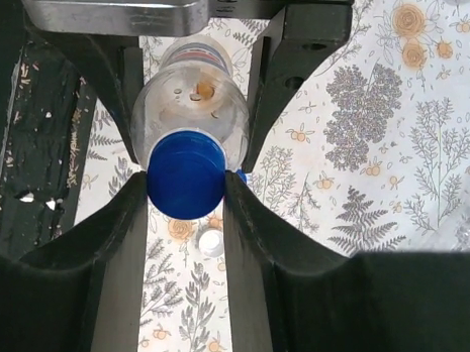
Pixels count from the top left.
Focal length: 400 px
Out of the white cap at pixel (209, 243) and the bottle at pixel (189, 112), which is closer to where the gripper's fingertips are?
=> the bottle
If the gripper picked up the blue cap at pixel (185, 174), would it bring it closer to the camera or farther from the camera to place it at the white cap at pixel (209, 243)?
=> farther
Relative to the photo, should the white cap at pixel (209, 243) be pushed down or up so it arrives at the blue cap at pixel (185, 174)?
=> up
